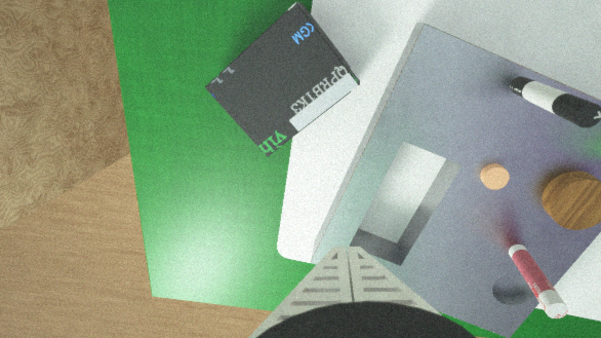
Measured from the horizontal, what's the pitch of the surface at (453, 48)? 0 degrees
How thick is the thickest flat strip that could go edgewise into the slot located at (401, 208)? 43 mm
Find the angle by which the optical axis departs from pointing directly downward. 25 degrees
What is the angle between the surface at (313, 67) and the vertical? 90 degrees
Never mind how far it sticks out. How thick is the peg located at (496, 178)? 16 mm
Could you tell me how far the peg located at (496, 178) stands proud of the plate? 6 mm
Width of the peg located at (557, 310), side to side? 12 mm
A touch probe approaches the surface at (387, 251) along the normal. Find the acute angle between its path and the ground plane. 0 degrees
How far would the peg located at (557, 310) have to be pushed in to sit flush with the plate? 56 mm
